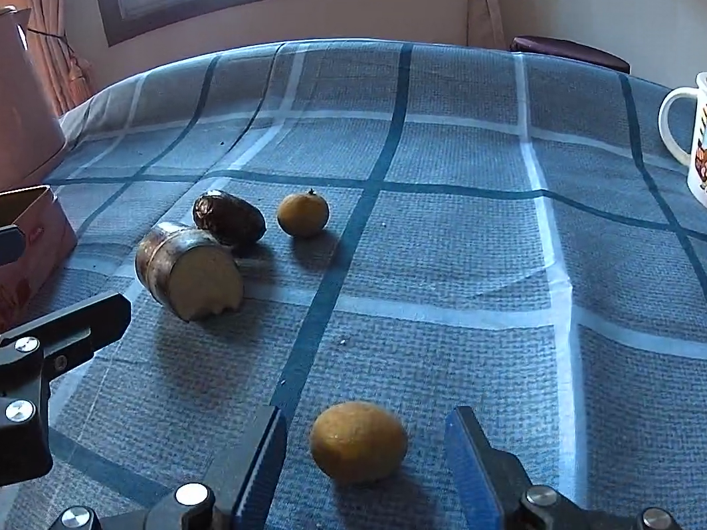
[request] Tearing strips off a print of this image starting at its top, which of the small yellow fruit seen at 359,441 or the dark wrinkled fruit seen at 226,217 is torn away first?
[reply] The dark wrinkled fruit.
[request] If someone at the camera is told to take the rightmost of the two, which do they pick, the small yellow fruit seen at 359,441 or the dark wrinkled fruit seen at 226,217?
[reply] The small yellow fruit.
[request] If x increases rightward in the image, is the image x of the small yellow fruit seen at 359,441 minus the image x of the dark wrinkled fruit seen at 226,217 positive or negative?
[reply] Positive.
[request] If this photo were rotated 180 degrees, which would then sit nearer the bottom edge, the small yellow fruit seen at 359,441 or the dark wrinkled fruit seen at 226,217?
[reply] The dark wrinkled fruit.
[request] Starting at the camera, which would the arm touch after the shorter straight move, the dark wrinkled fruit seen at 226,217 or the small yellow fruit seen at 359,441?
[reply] The small yellow fruit.
